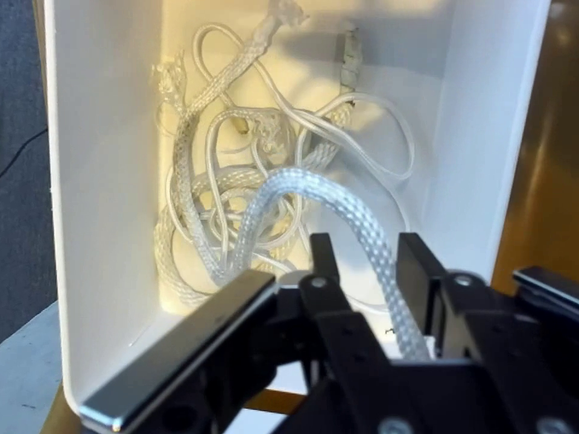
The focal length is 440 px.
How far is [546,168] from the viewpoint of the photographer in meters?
0.419

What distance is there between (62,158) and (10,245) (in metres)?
1.166

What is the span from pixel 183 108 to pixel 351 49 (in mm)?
167

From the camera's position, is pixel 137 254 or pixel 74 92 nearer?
pixel 74 92

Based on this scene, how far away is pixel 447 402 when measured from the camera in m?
0.085

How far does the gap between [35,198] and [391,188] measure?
113.0 centimetres

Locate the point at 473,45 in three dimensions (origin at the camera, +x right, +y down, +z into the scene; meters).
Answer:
(0.148, -0.138, 0.355)

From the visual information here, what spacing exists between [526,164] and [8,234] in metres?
1.328

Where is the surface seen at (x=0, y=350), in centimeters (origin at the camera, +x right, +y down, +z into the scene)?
(-48.7, 22.5, 74.8)

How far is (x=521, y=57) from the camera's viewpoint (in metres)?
0.254

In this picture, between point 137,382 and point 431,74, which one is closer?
point 137,382

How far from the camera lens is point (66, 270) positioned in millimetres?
318

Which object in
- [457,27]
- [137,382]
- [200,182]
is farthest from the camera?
[200,182]

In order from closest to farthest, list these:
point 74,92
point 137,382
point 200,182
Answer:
point 137,382 → point 74,92 → point 200,182

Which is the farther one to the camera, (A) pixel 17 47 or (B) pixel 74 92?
(A) pixel 17 47

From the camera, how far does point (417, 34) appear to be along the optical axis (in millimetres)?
394

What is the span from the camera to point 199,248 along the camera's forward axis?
0.460 meters

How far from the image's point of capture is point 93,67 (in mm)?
323

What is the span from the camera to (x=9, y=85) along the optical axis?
1153 millimetres

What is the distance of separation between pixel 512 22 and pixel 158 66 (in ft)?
0.981

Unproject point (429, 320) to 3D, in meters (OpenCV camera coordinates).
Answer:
(0.043, 0.032, 0.135)

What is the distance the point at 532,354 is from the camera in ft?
0.291

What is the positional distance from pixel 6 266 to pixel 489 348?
58.09 inches
